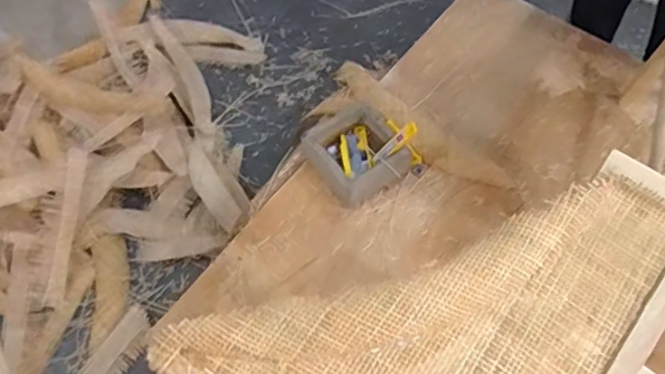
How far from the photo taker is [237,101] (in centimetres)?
184.8

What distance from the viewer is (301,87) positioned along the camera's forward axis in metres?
1.881

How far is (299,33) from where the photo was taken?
79.11 inches

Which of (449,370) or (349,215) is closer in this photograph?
(449,370)

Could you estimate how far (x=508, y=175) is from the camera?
1231 mm

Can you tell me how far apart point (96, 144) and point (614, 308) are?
4.860 ft

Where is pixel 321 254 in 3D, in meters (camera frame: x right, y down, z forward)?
(-0.021, 0.133, 1.146)

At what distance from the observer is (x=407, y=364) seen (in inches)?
22.55

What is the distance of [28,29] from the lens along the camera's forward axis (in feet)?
6.625

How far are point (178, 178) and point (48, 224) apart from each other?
352 millimetres

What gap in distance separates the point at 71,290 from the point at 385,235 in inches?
34.23

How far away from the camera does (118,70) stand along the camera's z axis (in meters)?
1.872

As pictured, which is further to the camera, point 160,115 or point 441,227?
point 160,115

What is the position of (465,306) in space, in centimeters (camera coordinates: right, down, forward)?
(13.3, 11.9, 58.1)

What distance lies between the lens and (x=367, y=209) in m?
1.199

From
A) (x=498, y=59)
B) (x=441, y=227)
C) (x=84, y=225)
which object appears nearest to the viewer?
(x=441, y=227)

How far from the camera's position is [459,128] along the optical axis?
129.5 centimetres

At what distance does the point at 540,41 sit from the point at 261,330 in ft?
3.738

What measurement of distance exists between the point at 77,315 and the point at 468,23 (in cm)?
122.8

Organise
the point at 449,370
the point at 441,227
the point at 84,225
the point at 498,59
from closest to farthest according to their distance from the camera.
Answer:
the point at 449,370 → the point at 441,227 → the point at 498,59 → the point at 84,225

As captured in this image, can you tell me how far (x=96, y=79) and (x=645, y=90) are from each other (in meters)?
1.533

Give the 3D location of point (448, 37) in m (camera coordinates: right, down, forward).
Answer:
(0.281, -0.361, 1.413)

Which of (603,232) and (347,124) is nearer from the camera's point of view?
(603,232)
